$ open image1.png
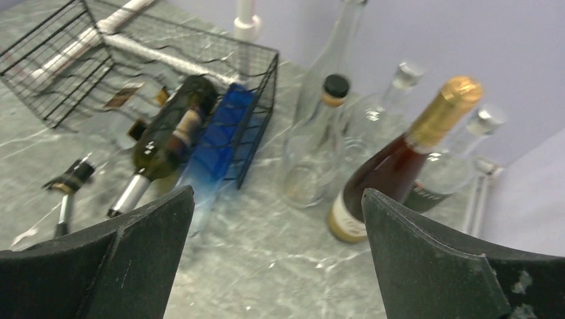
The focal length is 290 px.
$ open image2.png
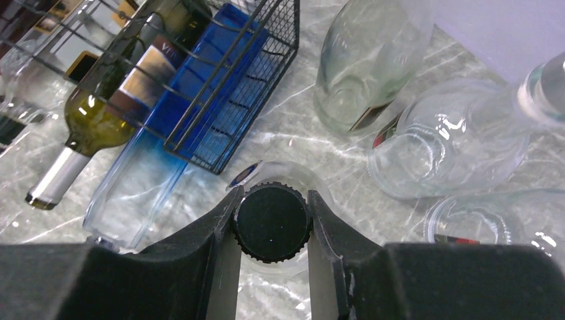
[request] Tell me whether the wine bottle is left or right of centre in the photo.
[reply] left
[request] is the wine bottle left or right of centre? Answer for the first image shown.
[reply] right
